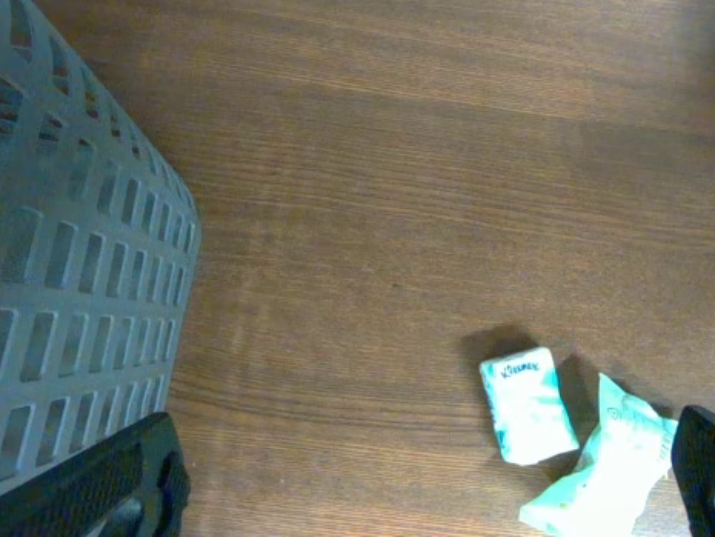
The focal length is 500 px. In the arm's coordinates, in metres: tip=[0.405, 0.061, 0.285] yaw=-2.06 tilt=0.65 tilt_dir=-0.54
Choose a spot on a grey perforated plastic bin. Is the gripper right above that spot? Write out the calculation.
Grey perforated plastic bin: at (68, 223)
Going straight down, the gripper lands at: (413, 377)
Gap right in the image ≈ -0.152 m
Gap up in the image ≈ 0.070 m
Image right, in the arm's axes = (cos(yaw), sin(yaw)) = (cos(-2.06), sin(-2.06)) = (-0.470, -0.883)
Image up, in the arm's axes = (-sin(yaw), cos(yaw)) = (0.883, -0.470)
Move = gap right * image right + gap up * image up = -0.152 * (-0.470, -0.883) + 0.070 * (0.883, -0.470) = (0.133, 0.101) m
New position = tip + move = (0.405, 0.061) + (0.133, 0.101) = (0.538, 0.162) m
Distance to move = sqrt(0.133^2 + 0.101^2) = 0.167 m
Lined up (within 0.02 m)? 0.167 >= 0.02, so no
